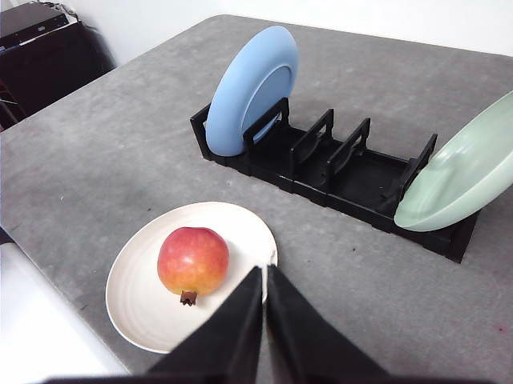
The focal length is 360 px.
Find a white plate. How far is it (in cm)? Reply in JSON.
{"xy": [148, 315], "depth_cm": 40.5}
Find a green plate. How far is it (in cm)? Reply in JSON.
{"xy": [469, 172], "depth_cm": 42.3}
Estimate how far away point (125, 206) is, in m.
0.55
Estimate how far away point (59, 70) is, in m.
1.54
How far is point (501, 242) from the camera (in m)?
0.41
